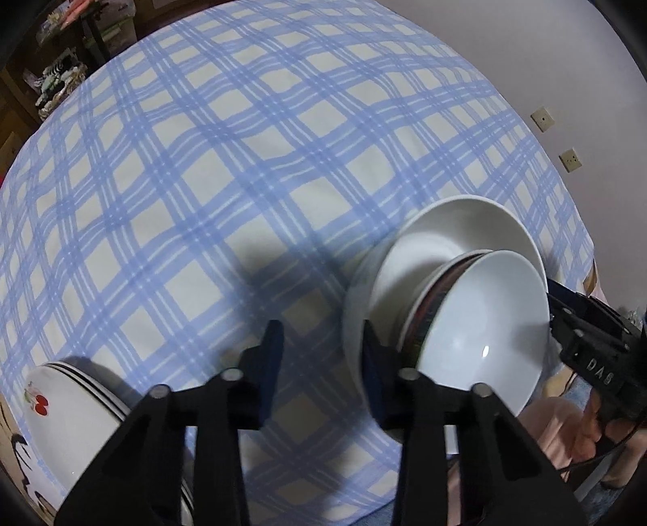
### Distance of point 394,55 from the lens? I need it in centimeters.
roughly 20 cm

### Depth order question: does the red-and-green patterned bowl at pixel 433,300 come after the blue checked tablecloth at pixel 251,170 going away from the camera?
nope

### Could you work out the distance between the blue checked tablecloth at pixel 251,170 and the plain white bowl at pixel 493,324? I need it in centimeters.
roughly 19 cm

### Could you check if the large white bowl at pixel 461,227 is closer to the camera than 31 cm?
yep

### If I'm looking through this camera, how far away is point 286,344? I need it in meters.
roughly 0.14 m

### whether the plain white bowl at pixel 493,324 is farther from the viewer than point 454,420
yep

